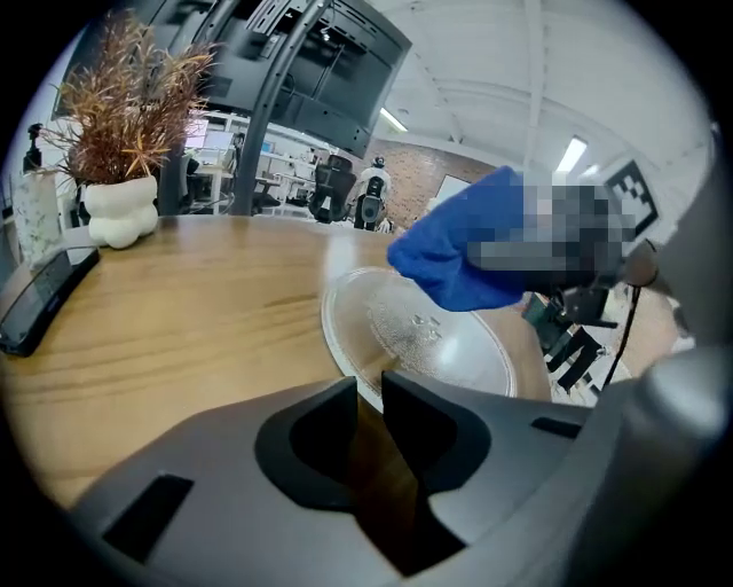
Please tell me the depth of the cloth as seen from the camera. Use cm.
Around 15.7 cm
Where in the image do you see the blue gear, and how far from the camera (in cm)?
Not visible
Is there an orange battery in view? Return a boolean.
False
